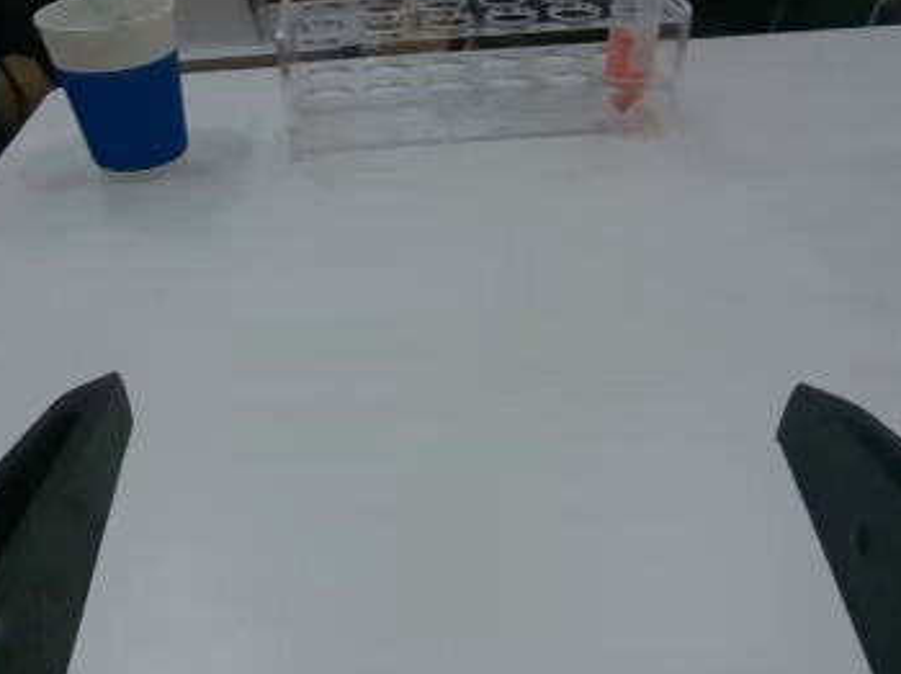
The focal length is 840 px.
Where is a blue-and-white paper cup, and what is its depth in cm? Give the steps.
Location: (114, 55)
Endpoints: (64, 88), (179, 76)
Size in the image = √((179 − 64)² + (88 − 76)²) = 116 px
Physical size ≈ 6.4 cm
Depth = focal length × physical size / size in the image = 840 × 6.4 / 116 = 46.3 cm
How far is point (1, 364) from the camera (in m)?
0.376
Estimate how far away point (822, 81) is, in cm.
55.9
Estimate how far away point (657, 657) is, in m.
0.246
